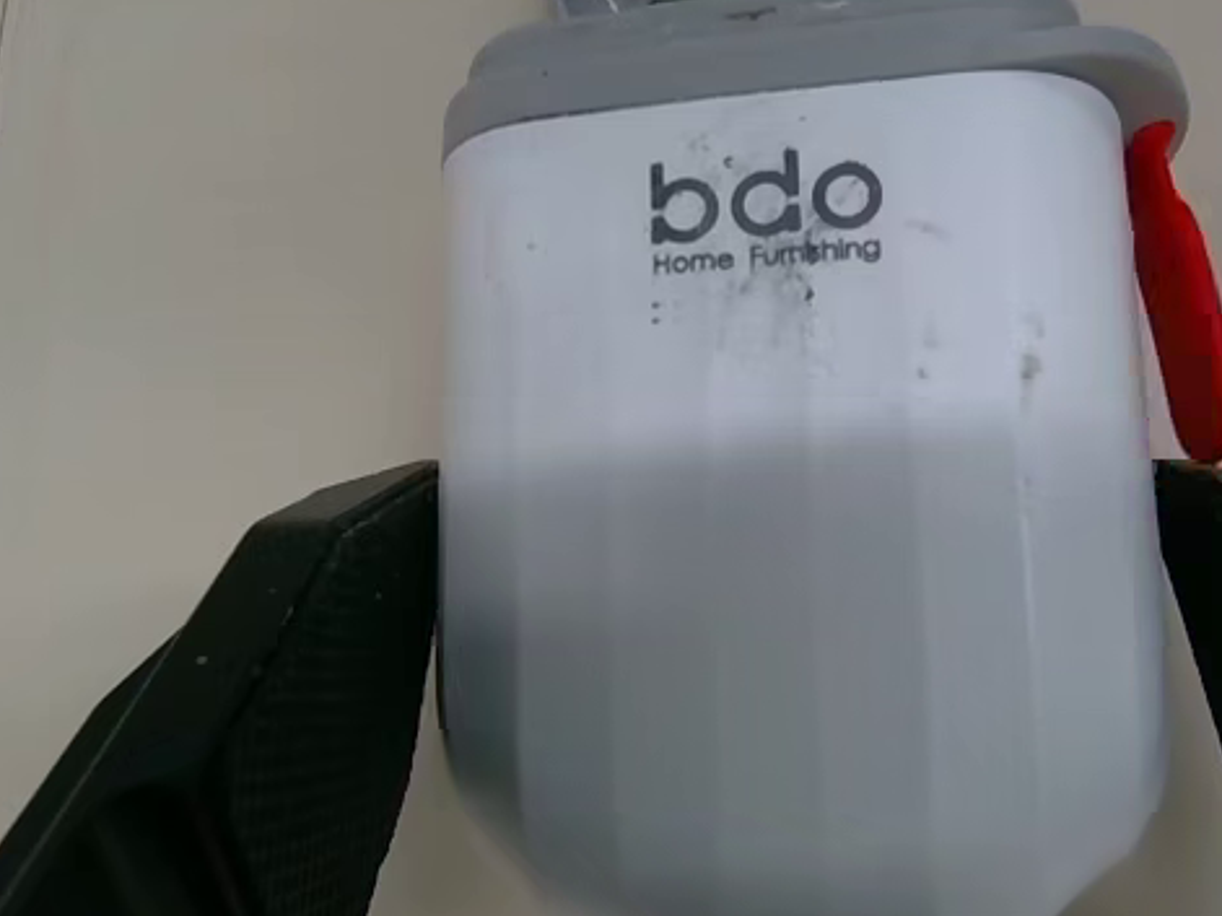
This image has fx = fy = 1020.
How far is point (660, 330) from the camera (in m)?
0.082
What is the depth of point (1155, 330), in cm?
9.4
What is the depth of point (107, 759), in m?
0.057
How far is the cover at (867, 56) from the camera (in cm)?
9.2
